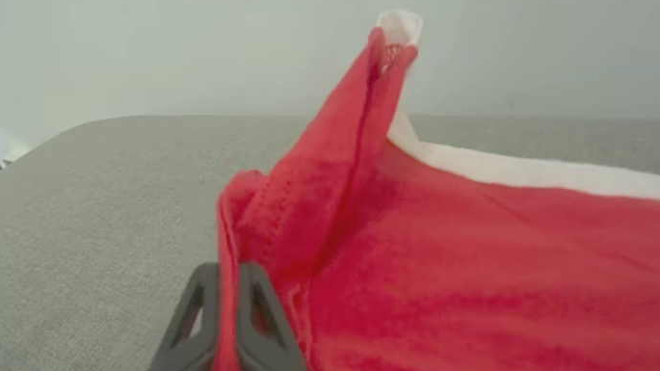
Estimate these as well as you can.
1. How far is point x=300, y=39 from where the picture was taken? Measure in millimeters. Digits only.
492
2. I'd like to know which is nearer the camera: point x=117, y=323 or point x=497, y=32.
point x=117, y=323
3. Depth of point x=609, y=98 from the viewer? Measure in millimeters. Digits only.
407
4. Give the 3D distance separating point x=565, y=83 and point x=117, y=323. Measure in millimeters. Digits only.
379
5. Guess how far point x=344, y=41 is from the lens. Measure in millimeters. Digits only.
472
